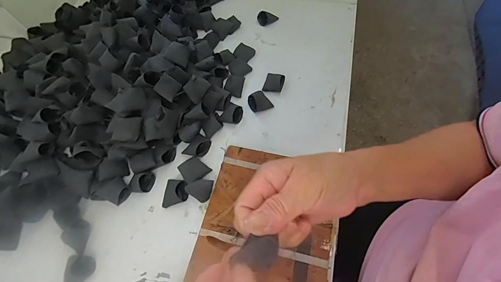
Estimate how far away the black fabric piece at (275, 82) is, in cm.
52.8
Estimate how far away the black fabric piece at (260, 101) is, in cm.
50.4
